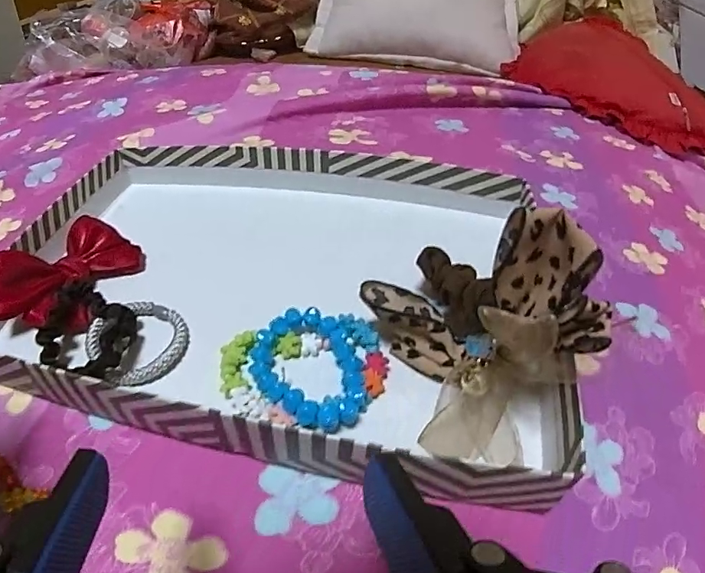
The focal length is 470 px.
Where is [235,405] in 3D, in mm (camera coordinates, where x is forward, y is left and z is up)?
(207, 54, -55)

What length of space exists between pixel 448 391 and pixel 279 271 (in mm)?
128

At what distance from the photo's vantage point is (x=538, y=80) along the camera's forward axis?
0.644 m

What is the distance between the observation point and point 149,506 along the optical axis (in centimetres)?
16.7

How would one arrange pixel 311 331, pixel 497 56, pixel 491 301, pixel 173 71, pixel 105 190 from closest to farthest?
pixel 491 301, pixel 311 331, pixel 105 190, pixel 173 71, pixel 497 56

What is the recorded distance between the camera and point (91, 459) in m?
0.091

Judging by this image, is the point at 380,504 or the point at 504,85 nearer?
the point at 380,504

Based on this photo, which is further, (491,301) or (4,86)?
(4,86)

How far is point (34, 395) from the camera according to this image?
0.203 m

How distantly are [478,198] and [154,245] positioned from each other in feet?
0.768

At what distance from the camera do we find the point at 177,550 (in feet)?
0.508

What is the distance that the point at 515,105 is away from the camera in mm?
551

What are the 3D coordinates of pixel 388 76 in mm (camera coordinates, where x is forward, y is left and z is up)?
(582, -61, 277)

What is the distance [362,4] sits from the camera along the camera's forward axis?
804mm

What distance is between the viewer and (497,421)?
195 millimetres

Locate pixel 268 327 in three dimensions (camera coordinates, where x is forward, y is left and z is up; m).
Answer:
(0.248, 0.045, -0.022)

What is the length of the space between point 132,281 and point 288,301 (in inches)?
4.06

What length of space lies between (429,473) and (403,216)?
8.12 inches

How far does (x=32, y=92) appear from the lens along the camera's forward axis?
0.678 meters

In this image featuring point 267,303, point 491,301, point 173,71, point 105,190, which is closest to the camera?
point 491,301

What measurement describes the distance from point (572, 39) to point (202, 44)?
71.0cm

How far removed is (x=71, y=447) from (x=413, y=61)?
2.716 ft

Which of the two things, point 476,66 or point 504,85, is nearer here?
point 504,85
